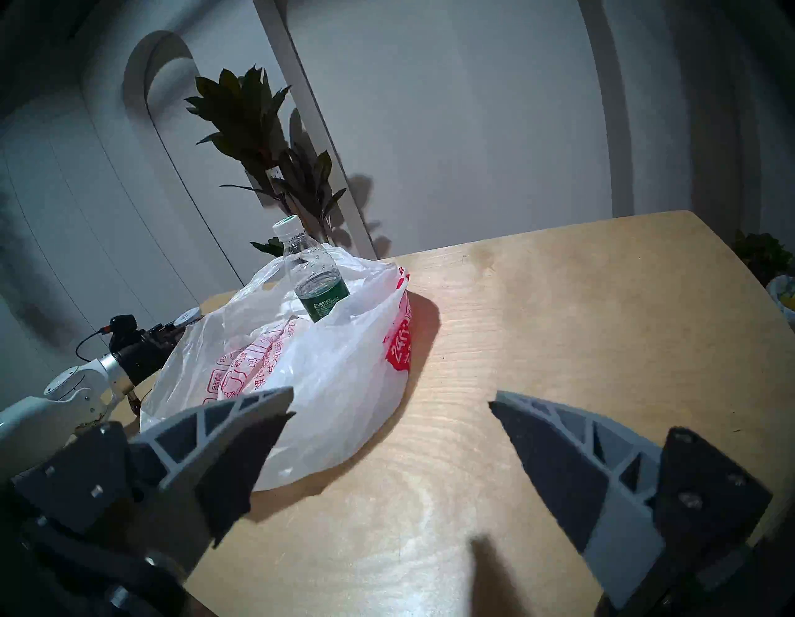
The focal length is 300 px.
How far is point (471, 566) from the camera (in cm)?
17.0
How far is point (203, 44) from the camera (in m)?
1.259
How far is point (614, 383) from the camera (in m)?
0.237
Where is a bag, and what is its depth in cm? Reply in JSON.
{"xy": [343, 365], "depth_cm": 27.9}
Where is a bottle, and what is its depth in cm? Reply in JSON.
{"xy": [315, 279], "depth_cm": 35.0}
